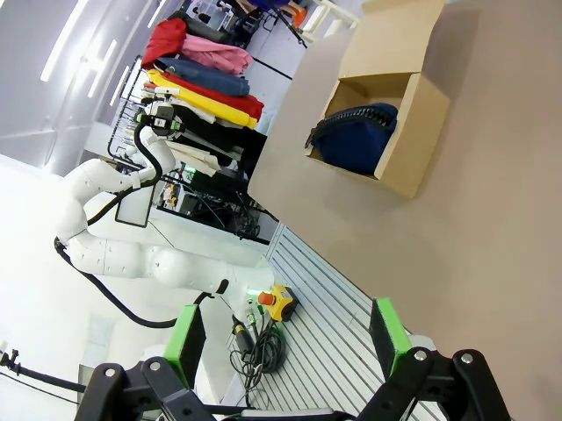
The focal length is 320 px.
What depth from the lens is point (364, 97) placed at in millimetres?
643

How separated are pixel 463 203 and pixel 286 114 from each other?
74.2 cm

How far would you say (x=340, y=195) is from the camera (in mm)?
648

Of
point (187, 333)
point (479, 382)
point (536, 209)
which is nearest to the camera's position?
point (479, 382)

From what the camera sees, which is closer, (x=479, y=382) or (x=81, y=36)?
(x=479, y=382)

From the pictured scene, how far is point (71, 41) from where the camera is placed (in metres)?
2.616

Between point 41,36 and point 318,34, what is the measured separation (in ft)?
8.275

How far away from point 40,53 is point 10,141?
2.908 feet

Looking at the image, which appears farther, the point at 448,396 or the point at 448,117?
the point at 448,117

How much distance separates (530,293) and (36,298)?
89.56 inches

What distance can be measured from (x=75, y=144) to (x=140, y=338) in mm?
4155

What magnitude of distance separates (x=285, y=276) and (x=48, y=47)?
3.123m

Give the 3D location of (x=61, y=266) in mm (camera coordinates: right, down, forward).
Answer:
(-1398, 311, 1682)

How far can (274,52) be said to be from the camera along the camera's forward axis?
4.560 m

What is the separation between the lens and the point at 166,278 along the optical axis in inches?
32.92

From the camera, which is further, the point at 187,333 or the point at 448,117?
the point at 448,117

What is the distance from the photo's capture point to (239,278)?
96.3 centimetres

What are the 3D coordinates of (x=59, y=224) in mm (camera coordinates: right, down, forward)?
(-620, 21, 741)

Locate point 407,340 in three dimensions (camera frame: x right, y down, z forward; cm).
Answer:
(4.5, 4.4, 10.2)

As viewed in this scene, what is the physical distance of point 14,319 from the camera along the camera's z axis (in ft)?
4.644

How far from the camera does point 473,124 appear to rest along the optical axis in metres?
0.399

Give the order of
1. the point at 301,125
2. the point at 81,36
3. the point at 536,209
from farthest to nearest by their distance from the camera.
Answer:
the point at 81,36 > the point at 301,125 > the point at 536,209

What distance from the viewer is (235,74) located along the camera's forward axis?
200.9 centimetres
